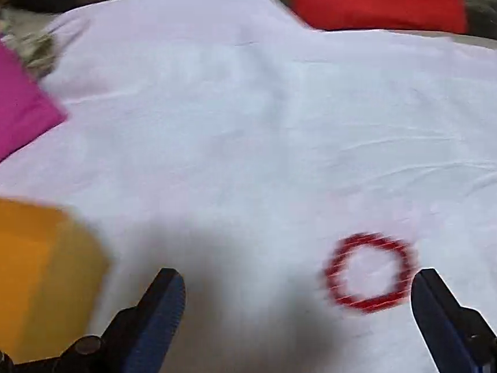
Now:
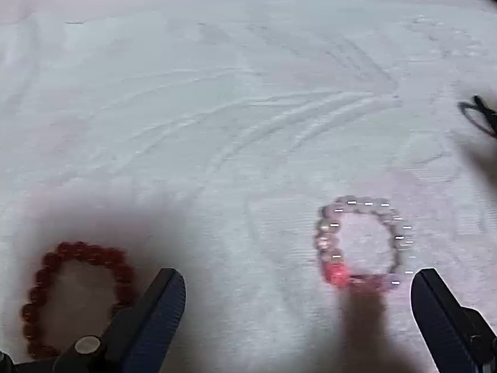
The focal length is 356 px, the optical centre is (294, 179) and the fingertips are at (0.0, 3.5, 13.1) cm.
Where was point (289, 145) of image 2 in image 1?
[493, 197]
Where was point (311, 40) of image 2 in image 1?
[493, 120]
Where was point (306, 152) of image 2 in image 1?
out of view
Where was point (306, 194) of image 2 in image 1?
out of view
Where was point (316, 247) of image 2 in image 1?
out of view
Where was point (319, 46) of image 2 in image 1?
out of view
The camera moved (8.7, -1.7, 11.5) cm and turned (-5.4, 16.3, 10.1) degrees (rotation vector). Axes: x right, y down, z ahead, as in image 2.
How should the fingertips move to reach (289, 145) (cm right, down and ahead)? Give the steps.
Same point in image 1: (493, 197)
Lens distortion: too large to triangulate
Estimated depth ≈ 18.8 cm
Right of the camera = (x - centre x) * depth / focal length = (289 - 294) * 18.8 / 356 = -0.3 cm
Down from the camera = (y - centre y) * depth / focal length = (145 - 179) * 18.8 / 356 = -1.8 cm
From the fingertips = (right, down, depth) - fingertips = (-0.3, -1.8, 18.8) - (0.0, 3.5, 13.1) = (-0.3, -5.3, 5.7) cm
Would closing now pinch that exact spot? no
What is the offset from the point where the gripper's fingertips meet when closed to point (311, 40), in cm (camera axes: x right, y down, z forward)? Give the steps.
Same point in image 1: (493, 120)
Lens distortion: too large to triangulate
Estimated depth ≈ 27.7 cm
Right of the camera ≈ 1.4 cm
Down from the camera ≈ -11.5 cm
From the fingertips = (right, down, depth) - fingertips = (1.4, -11.5, 27.7) - (0.0, 3.5, 13.1) = (1.4, -15.0, 14.6) cm
Would closing now pinch that exact spot? no
